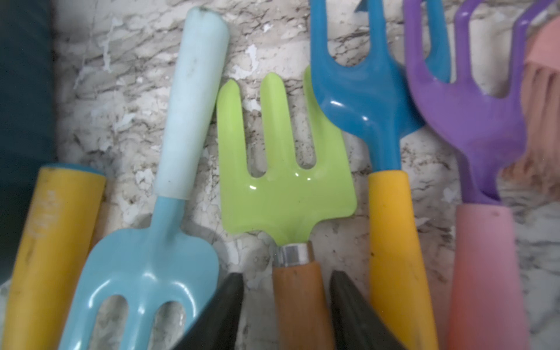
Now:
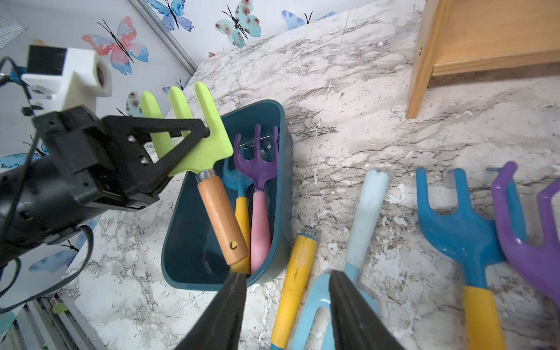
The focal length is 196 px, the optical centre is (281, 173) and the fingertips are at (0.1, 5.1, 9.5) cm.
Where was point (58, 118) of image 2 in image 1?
out of view
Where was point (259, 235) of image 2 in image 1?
out of view
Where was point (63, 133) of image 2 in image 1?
out of view
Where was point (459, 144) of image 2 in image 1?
out of view
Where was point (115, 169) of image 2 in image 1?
out of view
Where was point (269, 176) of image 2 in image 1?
out of view
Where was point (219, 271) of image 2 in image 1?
out of view
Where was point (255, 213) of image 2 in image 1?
out of view
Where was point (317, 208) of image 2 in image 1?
[113, 114]
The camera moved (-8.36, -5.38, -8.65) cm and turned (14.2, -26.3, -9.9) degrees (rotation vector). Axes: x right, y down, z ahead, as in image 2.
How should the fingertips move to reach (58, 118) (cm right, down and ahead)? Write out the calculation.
In image 1: out of view, so can't triangulate
Estimated depth: about 12.4 cm
Right of the camera: about -14.1 cm
Down from the camera: about -3.3 cm
From the fingertips = (right, down, depth) - fingertips = (-14.1, -3.3, 12.4) - (0.1, 5.1, 9.5) = (-14.2, -8.4, 2.9) cm
Between the fingers? no
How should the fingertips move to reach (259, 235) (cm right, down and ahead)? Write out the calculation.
In image 1: out of view, so can't triangulate
Estimated depth: about 23.5 cm
Right of the camera: about -2.6 cm
Down from the camera: about 6.9 cm
From the fingertips = (right, down, depth) - fingertips = (-2.6, 6.9, 23.5) - (0.1, 5.1, 9.5) = (-2.7, 1.8, 14.0) cm
Between the fingers? no
